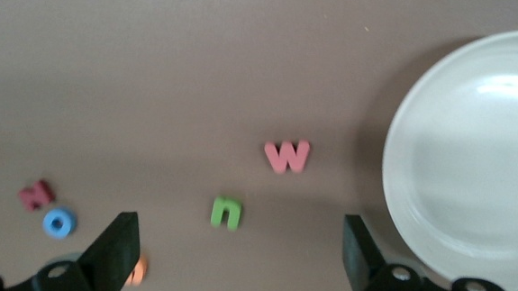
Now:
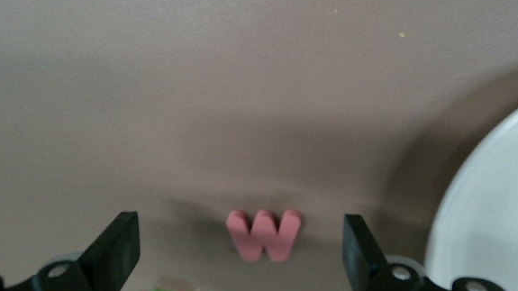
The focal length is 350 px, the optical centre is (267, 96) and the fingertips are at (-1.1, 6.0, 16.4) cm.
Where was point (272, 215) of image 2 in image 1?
[292, 143]
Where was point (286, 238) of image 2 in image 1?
[301, 156]
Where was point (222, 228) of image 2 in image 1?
[261, 152]
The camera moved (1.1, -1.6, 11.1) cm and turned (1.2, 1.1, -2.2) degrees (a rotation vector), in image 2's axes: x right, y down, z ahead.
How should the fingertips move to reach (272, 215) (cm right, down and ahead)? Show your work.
In image 1: (292, 143)
Lens distortion: small
With the camera's turn undone = (292, 143) rotated by (-1.2, -1.1, 2.2) degrees = (283, 151)
Shift in y = 151 - 215 = -64 px
Pixels from centre = 151 - 96 = 55 px
Depth = (focal length * move down - pixels from centre * move ahead) / shift = (350 * (-1.6) - 55 * 11.1) / (-64) = (-560 - 610.5) / (-64) = -1170.5 / (-64) = 18.3 cm
Right of the camera = (x - centre x) * depth / focal length = (272 - 267) * 18.3 / 350 = 0.3 cm
Down from the camera = (y - centre y) * depth / focal length = (215 - 96) * 18.3 / 350 = 6.2 cm
From the fingertips = (right, down, depth) - fingertips = (0.3, 6.2, 18.3) - (-1.1, 6.0, 16.4) = (1.4, 0.2, 1.9) cm
Is that point where the fingertips would close? no
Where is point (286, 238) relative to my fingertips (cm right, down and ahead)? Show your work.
In image 1: (301, 156)
Lens distortion: small
With the camera's turn undone = (301, 156) rotated by (-1.2, -1.1, 2.2) degrees = (292, 165)
Shift in y = 165 - 238 = -73 px
Pixels from centre = 165 - 96 = 69 px
Depth = (focal length * move down - pixels from centre * move ahead) / shift = (350 * (-1.6) - 69 * 11.1) / (-73) = (-560 - 765.9) / (-73) = -1325.9 / (-73) = 18.2 cm
Right of the camera = (x - centre x) * depth / focal length = (286 - 267) * 18.2 / 350 = 1.0 cm
Down from the camera = (y - centre y) * depth / focal length = (238 - 96) * 18.2 / 350 = 7.4 cm
From the fingertips = (right, down, depth) - fingertips = (1.0, 7.4, 18.2) - (-1.1, 6.0, 16.4) = (2.1, 1.4, 1.8) cm
Is that point where the fingertips would close? no
